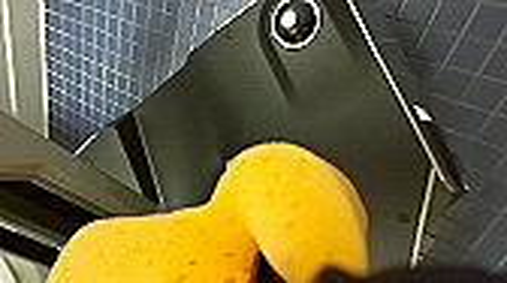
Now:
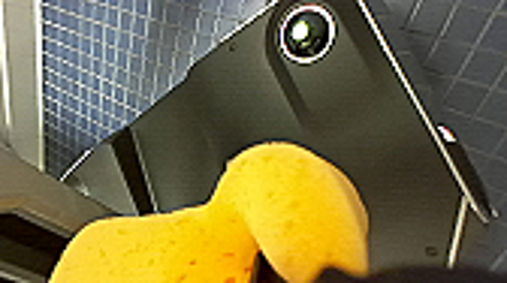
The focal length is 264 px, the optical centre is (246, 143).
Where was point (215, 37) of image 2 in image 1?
[214, 25]
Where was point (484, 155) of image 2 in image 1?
[468, 138]
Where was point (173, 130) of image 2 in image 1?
[174, 115]
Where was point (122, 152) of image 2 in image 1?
[125, 135]
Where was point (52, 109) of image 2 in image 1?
[56, 97]
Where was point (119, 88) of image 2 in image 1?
[120, 76]
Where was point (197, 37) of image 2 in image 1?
[197, 26]
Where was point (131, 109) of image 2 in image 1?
[133, 97]
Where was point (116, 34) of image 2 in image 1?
[118, 24]
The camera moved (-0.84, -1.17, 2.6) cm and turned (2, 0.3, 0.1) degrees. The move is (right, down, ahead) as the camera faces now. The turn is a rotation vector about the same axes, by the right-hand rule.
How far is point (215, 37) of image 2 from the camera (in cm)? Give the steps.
Match in image 1: (214, 25)
Lens distortion: small
Without the rotation = (214, 25) rotated by (-2, -0.3, -0.1) degrees = (213, 36)
Disparity in x = 213 - 215 = -2 px, too small to triangulate
Estimated depth ≈ 61.3 cm
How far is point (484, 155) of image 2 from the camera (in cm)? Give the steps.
Match in image 1: (468, 138)
Lens distortion: small
Without the rotation = (468, 138) rotated by (-2, -0.3, -0.1) degrees = (466, 147)
Disparity in x = 466 - 484 = -18 px
Pixels from centre = 466 - 246 = 220 px
Depth = (focal length · move right - pixels from centre · move ahead) / disparity = (264 · (-0.84) - 220 · 2.6) / (-18) = (-221.76 - 572) / (-18) = -793.76 / (-18) = 44.1 cm
